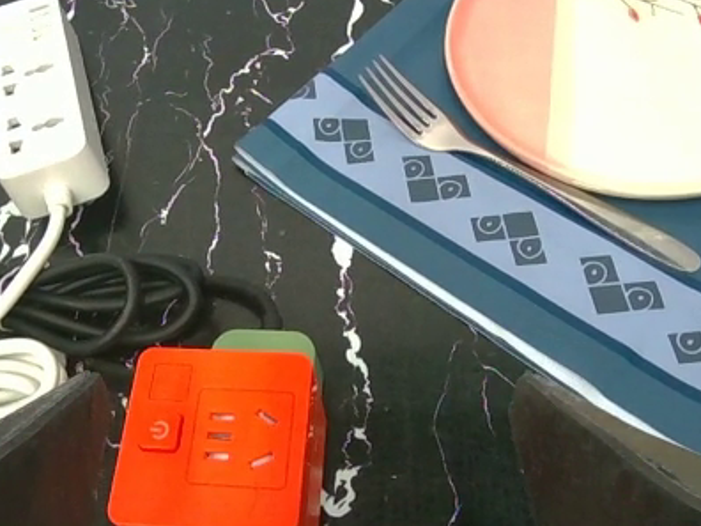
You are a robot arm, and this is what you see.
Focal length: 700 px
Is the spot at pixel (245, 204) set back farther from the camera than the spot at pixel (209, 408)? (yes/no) Yes
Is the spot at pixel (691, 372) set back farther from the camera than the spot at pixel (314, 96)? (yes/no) No
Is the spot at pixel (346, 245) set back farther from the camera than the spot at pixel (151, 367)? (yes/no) Yes
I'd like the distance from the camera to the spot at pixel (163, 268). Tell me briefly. Estimated at 32.1 cm.
